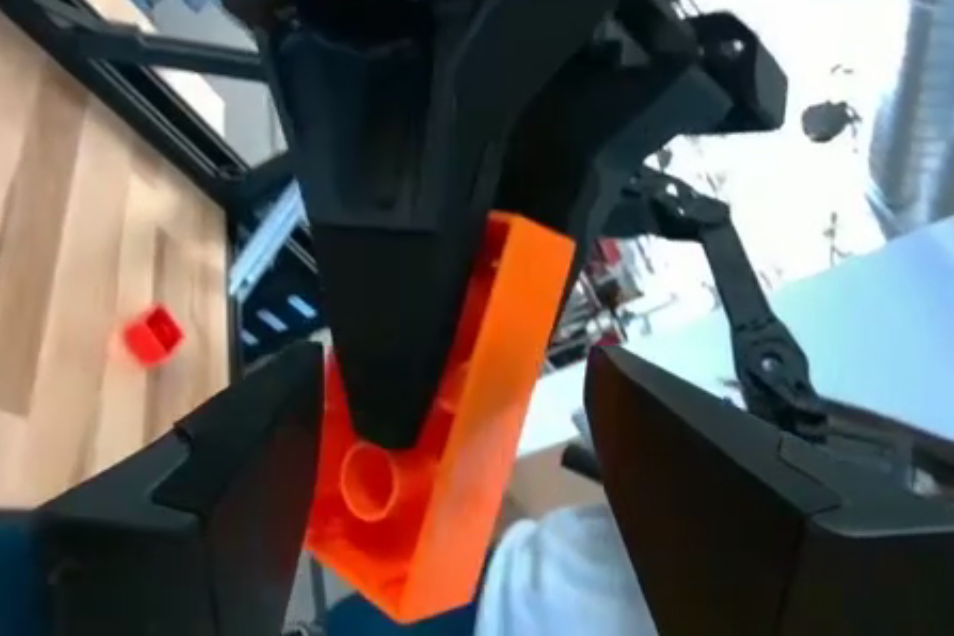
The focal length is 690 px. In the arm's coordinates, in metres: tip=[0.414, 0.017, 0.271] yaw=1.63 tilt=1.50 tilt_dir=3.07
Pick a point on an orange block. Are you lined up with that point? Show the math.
Orange block: pixel (406, 504)
Where the gripper would land, going straight down: (467, 379)
Offset right in the image ≈ 0.012 m (measured in the arm's xy plane; from this camera angle, the point appears left of the landing spot)
Offset up in the image ≈ -0.009 m
Image right, in the arm's axes = (cos(yaw), sin(yaw)) = (cos(1.63), sin(1.63)) = (-0.059, 0.998)
Image up, in the arm's axes = (-sin(yaw), cos(yaw)) = (-0.998, -0.059)
Move = offset right × image right + offset up × image up = 0.012 × (-0.059, 0.998) + (-0.009) × (-0.998, -0.059) = (0.008, 0.013) m
Goal = tip + move = (0.414, 0.017) + (0.008, 0.013) = (0.422, 0.030) m
Distance to move = √(0.008² + 0.013²) = 0.015 m
Lined up (within 0.02 m)? 0.015 < 0.02, so yes
